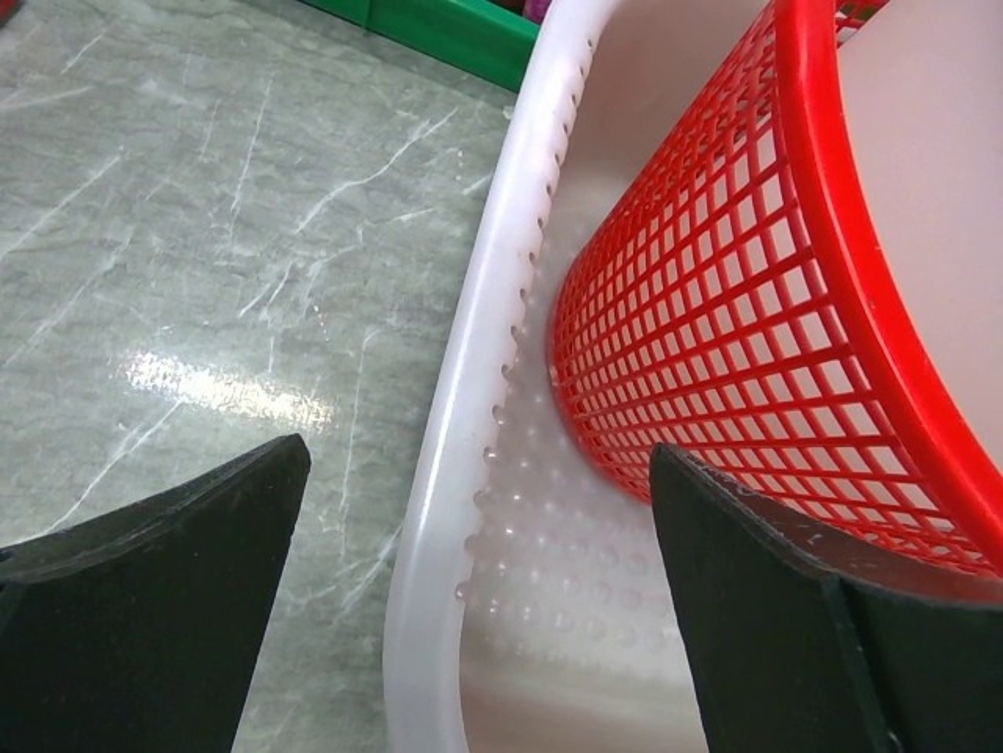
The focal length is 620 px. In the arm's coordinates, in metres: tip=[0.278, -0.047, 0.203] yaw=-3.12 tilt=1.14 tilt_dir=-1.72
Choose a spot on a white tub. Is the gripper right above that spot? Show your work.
White tub: at (470, 408)
Where the gripper would land: (458, 458)
Gap right in the picture ≈ 0.003 m
Gap up in the picture ≈ 0.014 m
Picture right, in the arm's axes = (cos(yaw), sin(yaw)) = (cos(-3.12), sin(-3.12)) = (-1.000, -0.022)
Picture up, in the arm's axes = (-sin(yaw), cos(yaw)) = (0.022, -1.000)
Move = gap right · picture right + gap up · picture up = 0.003 · (-1.000, -0.022) + 0.014 · (0.022, -1.000) = (-0.003, -0.014) m
New position = tip + move = (0.278, -0.047) + (-0.003, -0.014) = (0.275, -0.061) m
Distance to move = √((-0.003)² + (-0.014)²) = 0.014 m
Lined up (within 0.02 m)? 0.014 < 0.02, so yes
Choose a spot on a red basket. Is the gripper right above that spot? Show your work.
Red basket: at (738, 314)
Where the gripper would land: (458, 458)
Gap right in the picture ≈ 0.070 m
Gap up in the picture ≈ 0.041 m
Picture right, in the arm's axes = (cos(yaw), sin(yaw)) = (cos(-3.12), sin(-3.12)) = (-1.000, -0.022)
Picture up, in the arm's axes = (-sin(yaw), cos(yaw)) = (0.022, -1.000)
Move = gap right · picture right + gap up · picture up = 0.070 · (-1.000, -0.022) + 0.041 · (0.022, -1.000) = (-0.069, -0.043) m
New position = tip + move = (0.278, -0.047) + (-0.069, -0.043) = (0.209, -0.090) m
Distance to move = √((-0.069)² + (-0.043)²) = 0.081 m
Lined up (within 0.02 m)? 0.081 ≥ 0.02, so no
